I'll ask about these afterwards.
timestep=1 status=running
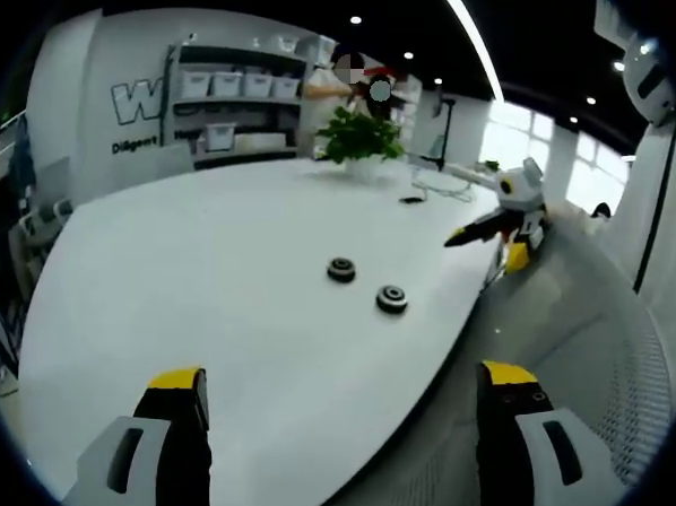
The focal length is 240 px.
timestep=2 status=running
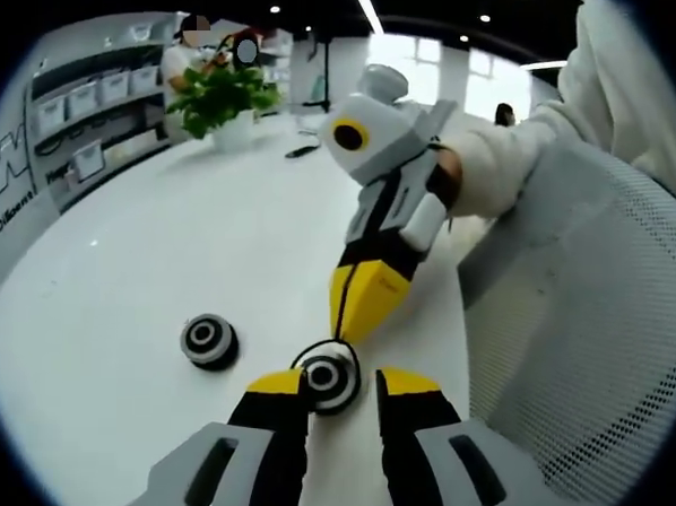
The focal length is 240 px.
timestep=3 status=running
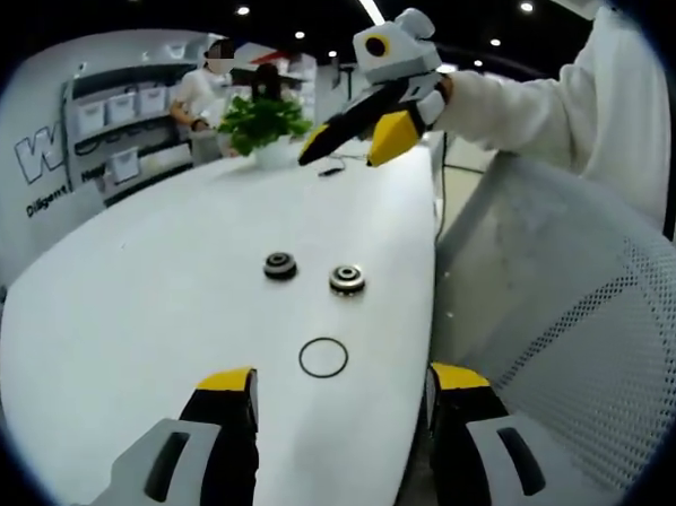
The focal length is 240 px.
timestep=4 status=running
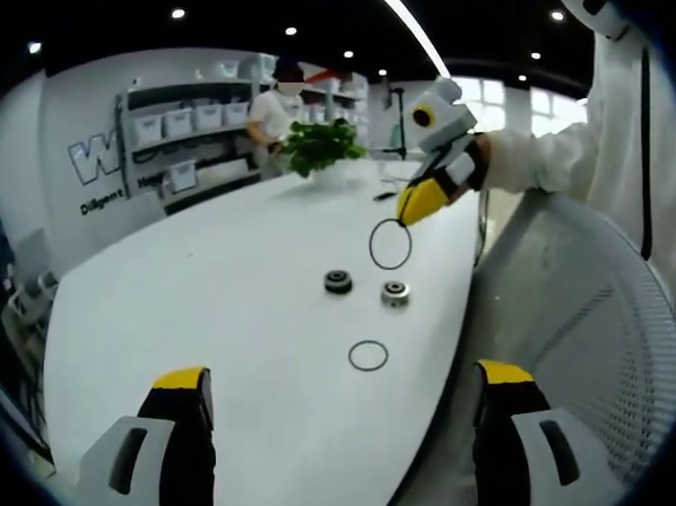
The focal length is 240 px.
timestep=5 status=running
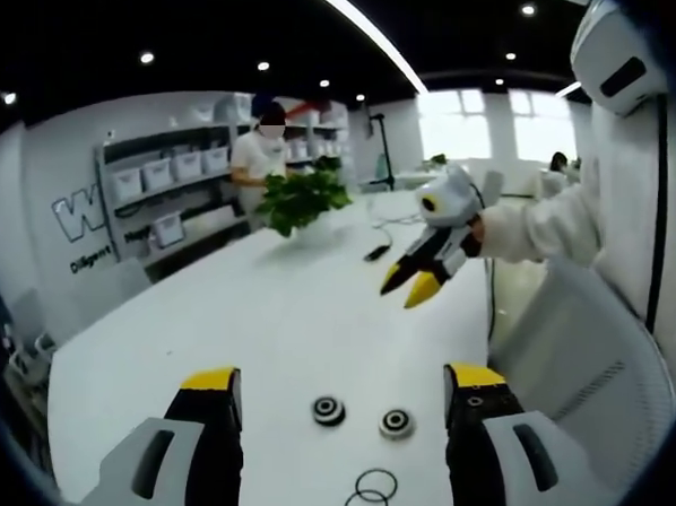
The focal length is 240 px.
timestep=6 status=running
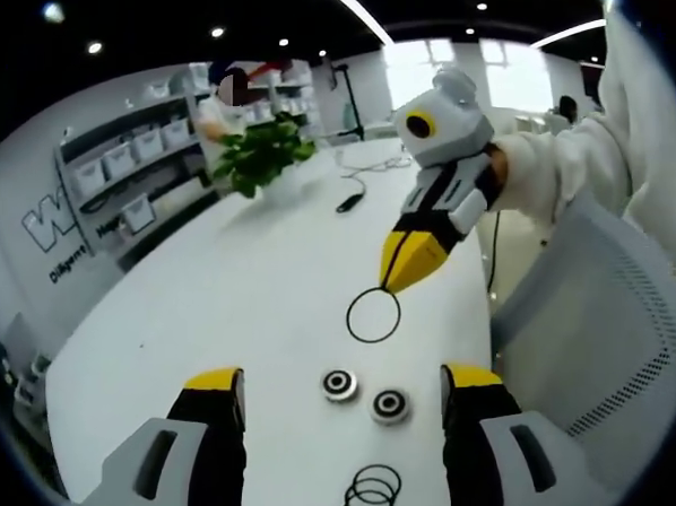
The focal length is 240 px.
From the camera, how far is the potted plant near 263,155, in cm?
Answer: 68.4
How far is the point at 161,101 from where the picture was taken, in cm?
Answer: 143.5
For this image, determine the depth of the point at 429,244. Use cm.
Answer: 15.5
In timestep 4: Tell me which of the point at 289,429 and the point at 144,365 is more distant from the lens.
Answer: point at 144,365
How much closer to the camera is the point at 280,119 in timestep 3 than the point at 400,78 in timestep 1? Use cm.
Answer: 282.8
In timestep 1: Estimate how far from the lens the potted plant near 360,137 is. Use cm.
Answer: 84.6
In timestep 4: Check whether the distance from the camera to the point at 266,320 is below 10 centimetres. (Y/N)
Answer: N
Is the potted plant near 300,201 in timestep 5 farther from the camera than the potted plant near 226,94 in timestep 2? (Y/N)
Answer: Y
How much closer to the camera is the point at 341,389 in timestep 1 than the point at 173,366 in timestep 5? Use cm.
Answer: 17.2
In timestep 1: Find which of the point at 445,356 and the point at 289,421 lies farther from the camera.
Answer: point at 445,356
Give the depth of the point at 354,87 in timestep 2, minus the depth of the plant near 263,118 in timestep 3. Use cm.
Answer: 358.0
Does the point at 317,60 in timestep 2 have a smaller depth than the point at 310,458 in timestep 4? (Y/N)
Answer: N
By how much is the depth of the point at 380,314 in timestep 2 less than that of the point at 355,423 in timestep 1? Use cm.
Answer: 4.0
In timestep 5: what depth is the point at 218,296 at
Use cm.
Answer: 65.5
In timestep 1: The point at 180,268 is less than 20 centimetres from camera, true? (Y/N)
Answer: N
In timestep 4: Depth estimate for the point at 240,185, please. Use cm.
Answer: 273.6
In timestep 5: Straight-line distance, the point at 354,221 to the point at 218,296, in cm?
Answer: 75.0
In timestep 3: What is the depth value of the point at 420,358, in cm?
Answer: 19.7
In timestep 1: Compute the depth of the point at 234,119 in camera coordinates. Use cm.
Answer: 232.2
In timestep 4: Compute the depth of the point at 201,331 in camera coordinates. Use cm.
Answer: 29.0
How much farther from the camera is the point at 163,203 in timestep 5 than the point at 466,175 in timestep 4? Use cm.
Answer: 190.5
